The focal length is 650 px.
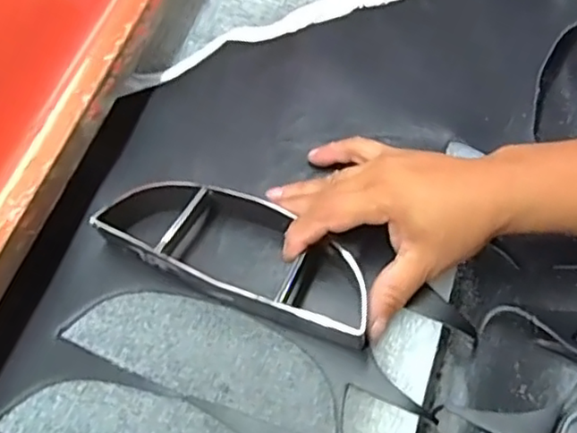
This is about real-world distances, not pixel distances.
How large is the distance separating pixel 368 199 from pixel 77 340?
207mm

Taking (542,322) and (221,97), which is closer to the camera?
(542,322)

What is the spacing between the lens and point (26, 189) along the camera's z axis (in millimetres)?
399

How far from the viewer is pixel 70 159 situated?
16.68 inches

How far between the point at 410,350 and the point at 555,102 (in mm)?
263

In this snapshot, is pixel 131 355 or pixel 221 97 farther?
pixel 221 97

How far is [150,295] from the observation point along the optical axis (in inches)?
17.07

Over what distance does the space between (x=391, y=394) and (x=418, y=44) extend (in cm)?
28.3

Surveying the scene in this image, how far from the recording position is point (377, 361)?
0.396 metres

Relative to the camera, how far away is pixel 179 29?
0.554 m

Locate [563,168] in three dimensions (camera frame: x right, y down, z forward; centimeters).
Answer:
(16.4, -2.9, 37.8)

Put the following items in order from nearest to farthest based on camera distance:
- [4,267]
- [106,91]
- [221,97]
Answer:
[4,267] → [106,91] → [221,97]

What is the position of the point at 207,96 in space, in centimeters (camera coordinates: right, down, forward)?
(-6.3, -9.4, 51.0)

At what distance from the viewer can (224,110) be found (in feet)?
1.645

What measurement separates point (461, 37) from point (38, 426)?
415 mm

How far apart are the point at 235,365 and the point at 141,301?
0.256ft

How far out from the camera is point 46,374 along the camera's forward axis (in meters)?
0.413

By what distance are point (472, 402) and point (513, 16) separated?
31.8 centimetres

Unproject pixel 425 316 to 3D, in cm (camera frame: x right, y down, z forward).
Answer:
(8.7, 6.3, 40.6)

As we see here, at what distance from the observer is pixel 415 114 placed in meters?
0.479

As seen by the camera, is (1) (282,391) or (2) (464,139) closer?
(1) (282,391)

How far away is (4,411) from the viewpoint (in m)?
0.406

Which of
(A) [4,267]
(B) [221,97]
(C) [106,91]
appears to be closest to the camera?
(A) [4,267]
